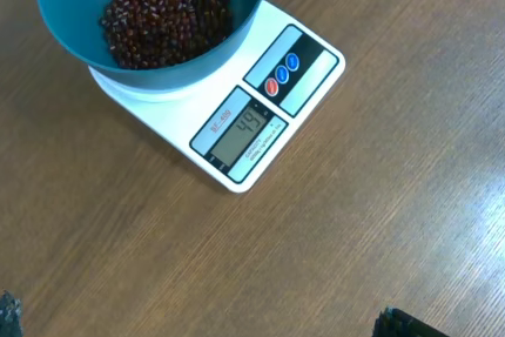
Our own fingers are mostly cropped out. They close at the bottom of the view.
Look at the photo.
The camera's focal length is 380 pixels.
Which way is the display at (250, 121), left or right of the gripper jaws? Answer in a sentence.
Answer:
In this image, the display at (250, 121) sits on the gripper's right.
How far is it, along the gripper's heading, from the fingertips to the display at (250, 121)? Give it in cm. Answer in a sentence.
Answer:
The along-axis distance from the fingertips to the display at (250, 121) works out to 24.4 cm.
